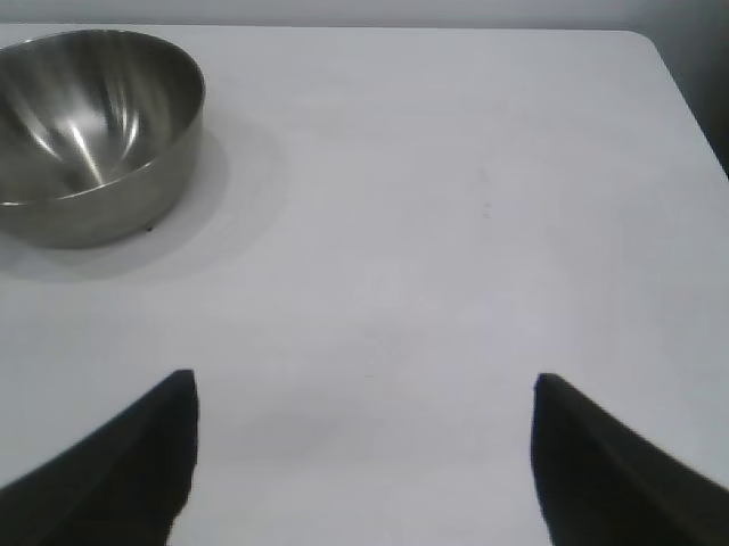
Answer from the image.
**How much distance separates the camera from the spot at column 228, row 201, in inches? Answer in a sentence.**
The depth of the spot at column 228, row 201 is 18.9 in.

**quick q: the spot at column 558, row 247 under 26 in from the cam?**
yes

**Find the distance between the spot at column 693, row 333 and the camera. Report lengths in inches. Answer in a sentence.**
Relative to the camera, the spot at column 693, row 333 sits at a depth of 15.4 in.

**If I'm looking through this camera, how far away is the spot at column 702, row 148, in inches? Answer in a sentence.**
Looking through the camera, the spot at column 702, row 148 is about 20.5 in away.

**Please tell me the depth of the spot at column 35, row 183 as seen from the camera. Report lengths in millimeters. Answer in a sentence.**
From the lens, the spot at column 35, row 183 is about 476 mm away.

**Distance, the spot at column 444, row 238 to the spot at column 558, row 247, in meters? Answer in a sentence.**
The direct distance between the spot at column 444, row 238 and the spot at column 558, row 247 works out to 0.085 m.

